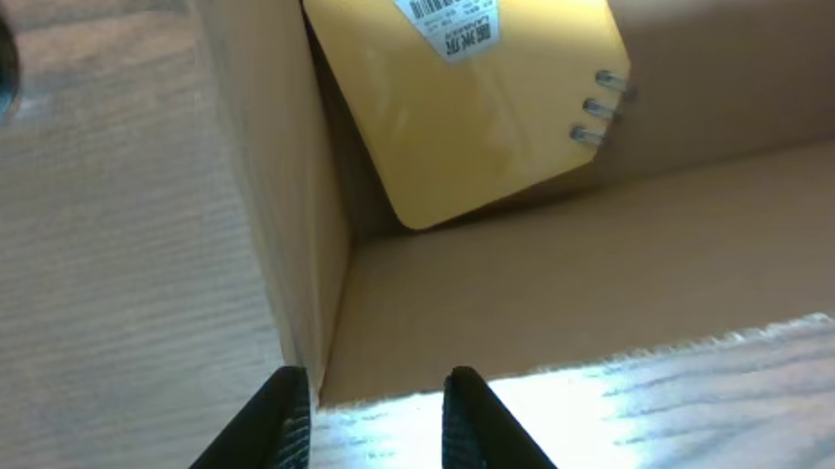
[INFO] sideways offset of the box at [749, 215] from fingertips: right: 9 centimetres
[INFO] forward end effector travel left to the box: 6 centimetres
